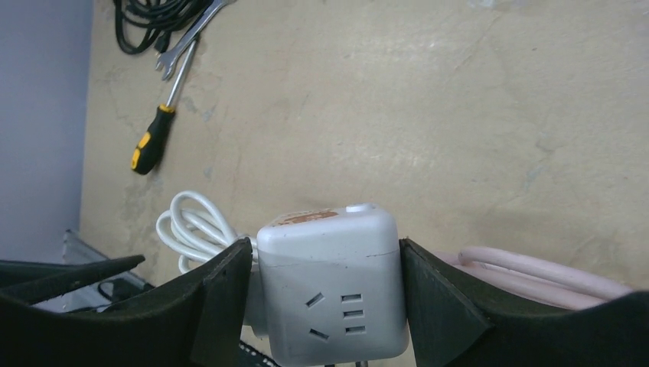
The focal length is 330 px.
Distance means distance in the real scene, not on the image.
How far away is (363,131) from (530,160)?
0.13 meters

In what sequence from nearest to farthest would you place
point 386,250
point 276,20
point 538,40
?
1. point 386,250
2. point 538,40
3. point 276,20

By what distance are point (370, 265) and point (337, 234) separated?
1.7 cm

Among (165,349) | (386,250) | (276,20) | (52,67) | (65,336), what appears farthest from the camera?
(52,67)

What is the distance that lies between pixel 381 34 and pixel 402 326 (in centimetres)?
23.9

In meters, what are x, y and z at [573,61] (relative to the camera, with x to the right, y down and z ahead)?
(0.155, -0.081, 0.210)

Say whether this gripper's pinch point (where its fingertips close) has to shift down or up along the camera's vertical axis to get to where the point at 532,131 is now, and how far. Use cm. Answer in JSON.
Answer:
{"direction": "up", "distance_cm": 6.4}

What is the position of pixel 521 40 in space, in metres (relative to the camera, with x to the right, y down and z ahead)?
(0.131, -0.101, 0.225)

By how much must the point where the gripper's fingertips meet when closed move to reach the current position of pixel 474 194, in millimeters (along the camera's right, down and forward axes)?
(107, -21, 95)

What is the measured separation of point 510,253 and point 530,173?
57mm

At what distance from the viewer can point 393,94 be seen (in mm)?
275

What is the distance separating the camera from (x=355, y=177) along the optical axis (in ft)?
0.97

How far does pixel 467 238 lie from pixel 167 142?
1.280 ft

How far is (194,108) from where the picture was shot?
0.41 m

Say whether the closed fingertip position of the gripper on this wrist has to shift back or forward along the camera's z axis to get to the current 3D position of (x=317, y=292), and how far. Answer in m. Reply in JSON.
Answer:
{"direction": "back", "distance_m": 0.022}

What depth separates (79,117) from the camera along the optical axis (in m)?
0.58

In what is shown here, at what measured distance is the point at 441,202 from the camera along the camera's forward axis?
256 millimetres

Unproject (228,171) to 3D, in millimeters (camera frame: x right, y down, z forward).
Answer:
(-118, -19, 382)

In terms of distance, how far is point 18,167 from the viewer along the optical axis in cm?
53.2

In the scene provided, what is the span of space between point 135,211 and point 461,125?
1.536 ft

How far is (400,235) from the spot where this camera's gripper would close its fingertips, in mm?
140

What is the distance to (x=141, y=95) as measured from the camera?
47.7cm

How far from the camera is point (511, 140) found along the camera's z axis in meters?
0.23

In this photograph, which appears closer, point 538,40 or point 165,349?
point 165,349

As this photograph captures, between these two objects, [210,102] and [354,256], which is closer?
[354,256]

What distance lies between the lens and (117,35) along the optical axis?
492mm
